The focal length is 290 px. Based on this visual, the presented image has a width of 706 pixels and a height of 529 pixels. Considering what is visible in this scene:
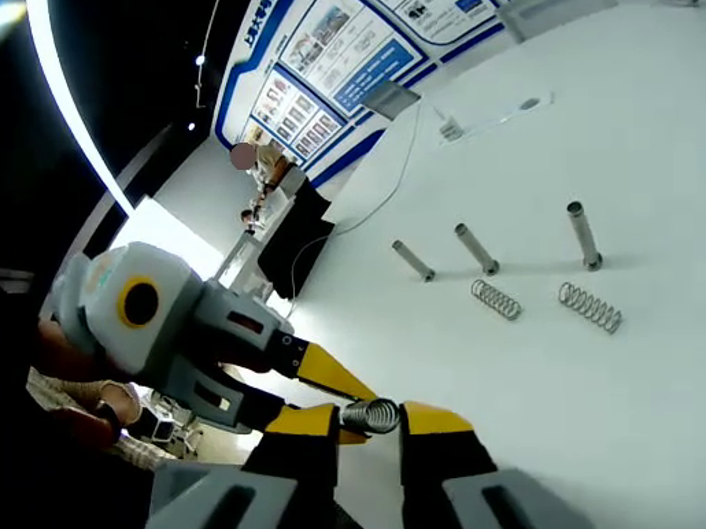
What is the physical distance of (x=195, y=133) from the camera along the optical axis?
4038 mm

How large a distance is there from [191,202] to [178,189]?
1.016 ft

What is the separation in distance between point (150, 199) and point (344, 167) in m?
3.091

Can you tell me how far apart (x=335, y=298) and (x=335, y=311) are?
0.032m

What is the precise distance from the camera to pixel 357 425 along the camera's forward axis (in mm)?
121

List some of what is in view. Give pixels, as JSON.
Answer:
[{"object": "white table", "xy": [694, 177]}, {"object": "spring", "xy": [368, 413]}]

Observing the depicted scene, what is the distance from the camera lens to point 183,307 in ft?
0.484

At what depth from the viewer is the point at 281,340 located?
0.149 m

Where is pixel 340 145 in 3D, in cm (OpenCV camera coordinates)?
(-15.6, -137.8, 315.3)

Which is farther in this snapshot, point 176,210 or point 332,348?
point 176,210

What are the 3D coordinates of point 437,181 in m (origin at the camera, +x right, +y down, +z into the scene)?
(0.136, -0.135, 0.439)

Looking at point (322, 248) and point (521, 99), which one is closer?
point (521, 99)

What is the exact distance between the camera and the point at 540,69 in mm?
399

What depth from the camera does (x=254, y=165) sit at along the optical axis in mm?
2187

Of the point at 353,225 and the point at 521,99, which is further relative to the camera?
the point at 353,225

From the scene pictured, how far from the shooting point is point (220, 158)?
4.300 meters

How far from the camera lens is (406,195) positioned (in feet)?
1.639

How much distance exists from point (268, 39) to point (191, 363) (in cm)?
317.0
